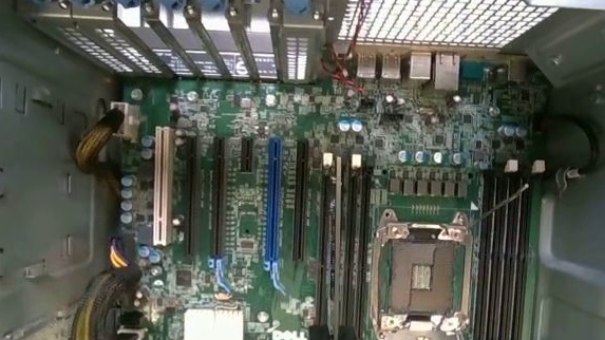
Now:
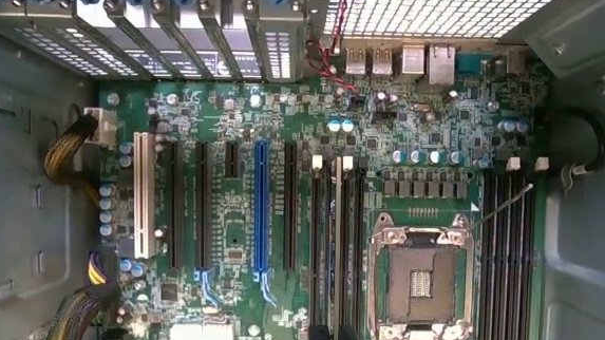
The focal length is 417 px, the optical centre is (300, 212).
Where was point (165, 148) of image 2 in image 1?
[184, 142]
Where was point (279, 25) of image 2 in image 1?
[300, 32]
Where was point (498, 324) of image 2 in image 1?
[494, 317]
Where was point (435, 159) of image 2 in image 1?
[438, 160]
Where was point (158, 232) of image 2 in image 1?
[176, 221]
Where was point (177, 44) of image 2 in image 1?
[203, 45]
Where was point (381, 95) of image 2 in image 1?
[389, 98]
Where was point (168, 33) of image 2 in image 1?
[196, 35]
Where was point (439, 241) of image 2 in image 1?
[440, 237]
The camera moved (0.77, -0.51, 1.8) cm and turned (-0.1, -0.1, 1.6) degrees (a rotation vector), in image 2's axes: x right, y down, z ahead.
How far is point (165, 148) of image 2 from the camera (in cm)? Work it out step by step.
Match in image 1: (184, 142)
Lens distortion: small
With the camera's turn undone = (184, 142) rotated by (0.1, 0.1, -1.6) degrees = (183, 145)
Disparity in x = 183 - 165 = 18 px
Pixels from centre = 183 - 300 = -117 px
Depth = (focal length · move right - pixels from centre · move ahead) / disparity = (417 · 0.77 - (-117) · 1.8) / 18 = (321.09 - (-210.6)) / 18 = 531.69 / 18 = 29.5 cm
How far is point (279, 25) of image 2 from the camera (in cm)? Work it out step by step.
Match in image 1: (300, 32)
Lens distortion: small
With the camera's turn undone = (300, 32) rotated by (0.1, 0.1, -1.6) degrees = (296, 31)
Disparity in x = 296 - 279 = 17 px
Pixels from centre = 296 - 300 = -4 px
Depth = (focal length · move right - pixels from centre · move ahead) / disparity = (417 · 0.77 - (-4) · 1.8) / 17 = (321.09 - (-7.2)) / 17 = 328.29 / 17 = 19.3 cm
